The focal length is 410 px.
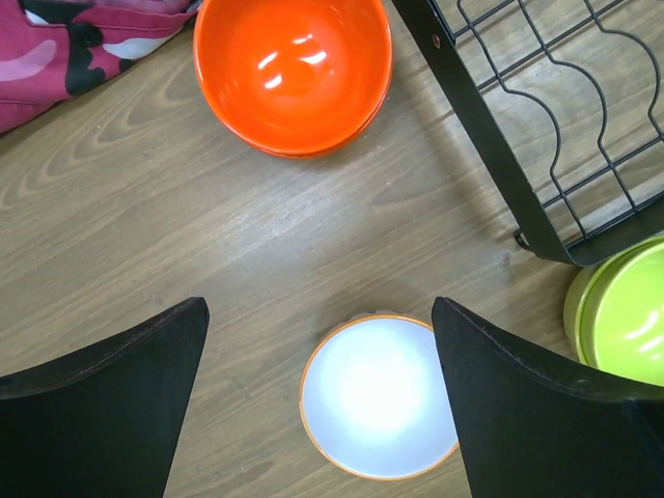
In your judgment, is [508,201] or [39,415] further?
[508,201]

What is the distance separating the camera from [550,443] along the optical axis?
69 mm

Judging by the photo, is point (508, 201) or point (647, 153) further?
point (647, 153)

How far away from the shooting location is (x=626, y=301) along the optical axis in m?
0.25

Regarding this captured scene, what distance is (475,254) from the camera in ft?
0.98

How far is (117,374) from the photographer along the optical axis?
8.9 centimetres

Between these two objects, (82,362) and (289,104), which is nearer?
(82,362)

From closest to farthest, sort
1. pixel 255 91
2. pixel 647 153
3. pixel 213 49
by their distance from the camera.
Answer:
pixel 213 49 → pixel 255 91 → pixel 647 153

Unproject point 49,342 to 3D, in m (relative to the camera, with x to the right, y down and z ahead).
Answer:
(-0.235, 0.073, 0.330)

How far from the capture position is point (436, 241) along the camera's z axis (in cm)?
30.0

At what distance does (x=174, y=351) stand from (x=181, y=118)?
0.24m

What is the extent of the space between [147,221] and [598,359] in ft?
1.06

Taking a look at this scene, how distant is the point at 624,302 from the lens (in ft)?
0.81

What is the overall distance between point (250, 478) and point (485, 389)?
0.29 meters

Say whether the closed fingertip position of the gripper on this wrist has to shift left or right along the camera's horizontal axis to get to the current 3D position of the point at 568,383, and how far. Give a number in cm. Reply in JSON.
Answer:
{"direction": "right", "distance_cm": 4.7}

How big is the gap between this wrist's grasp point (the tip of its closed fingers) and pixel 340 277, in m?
0.16

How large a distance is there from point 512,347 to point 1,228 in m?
0.39

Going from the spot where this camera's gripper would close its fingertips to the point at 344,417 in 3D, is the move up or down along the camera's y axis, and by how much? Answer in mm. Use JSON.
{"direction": "down", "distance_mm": 93}

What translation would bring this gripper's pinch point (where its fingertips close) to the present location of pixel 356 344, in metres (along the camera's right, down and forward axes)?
(0.021, 0.042, 0.121)

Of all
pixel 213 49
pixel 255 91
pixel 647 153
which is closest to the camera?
pixel 213 49

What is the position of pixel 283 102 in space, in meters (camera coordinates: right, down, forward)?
(-0.032, -0.096, 0.257)

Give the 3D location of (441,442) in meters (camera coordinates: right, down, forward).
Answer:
(0.070, 0.124, 0.265)

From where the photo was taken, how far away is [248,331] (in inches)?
12.48

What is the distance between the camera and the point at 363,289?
30.7cm

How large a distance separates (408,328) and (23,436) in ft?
0.74

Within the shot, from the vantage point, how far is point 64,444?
7.2 centimetres
